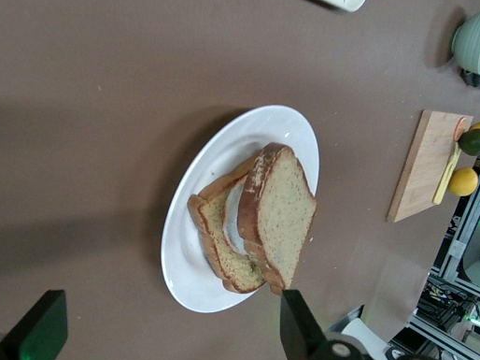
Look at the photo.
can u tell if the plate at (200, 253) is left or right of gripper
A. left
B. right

B

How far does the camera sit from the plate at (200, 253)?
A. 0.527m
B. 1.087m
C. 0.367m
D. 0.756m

C

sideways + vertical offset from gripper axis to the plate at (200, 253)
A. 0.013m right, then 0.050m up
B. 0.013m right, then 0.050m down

B

